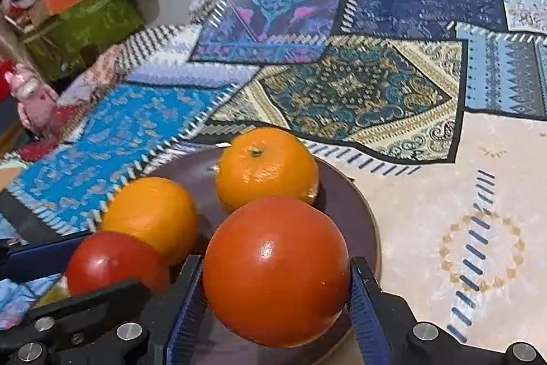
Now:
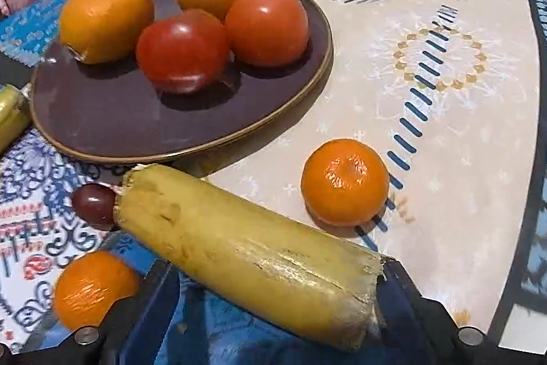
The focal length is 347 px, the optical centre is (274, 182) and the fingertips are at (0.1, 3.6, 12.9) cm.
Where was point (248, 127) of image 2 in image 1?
[317, 361]
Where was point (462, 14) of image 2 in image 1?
[499, 184]
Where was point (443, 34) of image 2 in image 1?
[484, 221]
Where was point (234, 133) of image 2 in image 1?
out of view
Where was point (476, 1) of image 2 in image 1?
[509, 154]
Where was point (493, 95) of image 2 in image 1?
[531, 289]
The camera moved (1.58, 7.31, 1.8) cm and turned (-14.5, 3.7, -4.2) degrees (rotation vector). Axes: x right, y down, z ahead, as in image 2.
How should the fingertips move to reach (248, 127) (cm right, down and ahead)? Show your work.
Match in image 1: (317, 361)
Lens distortion: too large to triangulate
Estimated depth: about 15.4 cm
Right of the camera = (x - centre x) * depth / focal length = (248 - 274) * 15.4 / 347 = -1.2 cm
Down from the camera = (y - centre y) * depth / focal length = (127 - 182) * 15.4 / 347 = -2.4 cm
From the fingertips = (right, down, depth) - fingertips = (-1.2, -2.4, 15.4) - (0.1, 3.6, 12.9) = (-1.3, -6.0, 2.5) cm
Is that point where the fingertips would close? no
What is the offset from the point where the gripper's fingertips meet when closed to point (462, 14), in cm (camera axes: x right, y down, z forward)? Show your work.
Match in image 1: (499, 184)
Lens distortion: too large to triangulate
Estimated depth: about 18.8 cm
Right of the camera: about 12.7 cm
Down from the camera: about -11.3 cm
From the fingertips = (right, down, depth) - fingertips = (12.7, -11.3, 18.8) - (0.1, 3.6, 12.9) = (12.6, -14.9, 5.9) cm
Is that point where the fingertips would close? no
